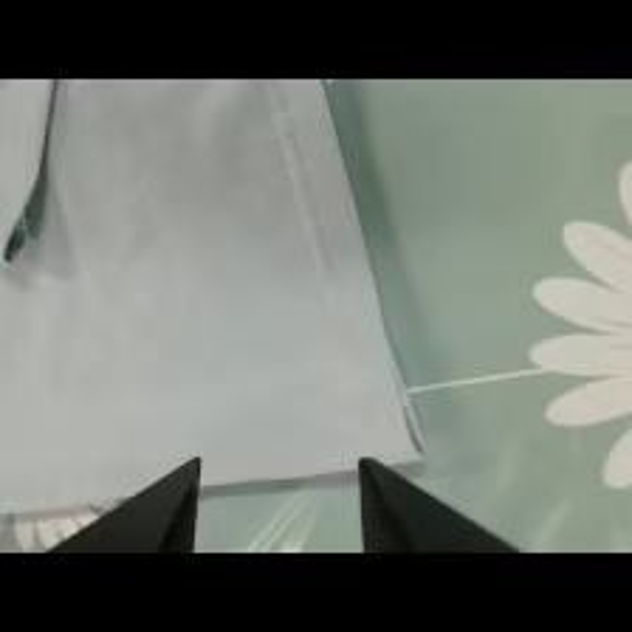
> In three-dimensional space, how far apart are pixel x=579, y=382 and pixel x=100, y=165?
213 mm
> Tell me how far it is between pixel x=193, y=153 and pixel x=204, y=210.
About 23 mm, straight-line.
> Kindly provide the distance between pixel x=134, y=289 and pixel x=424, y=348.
roughly 133 mm
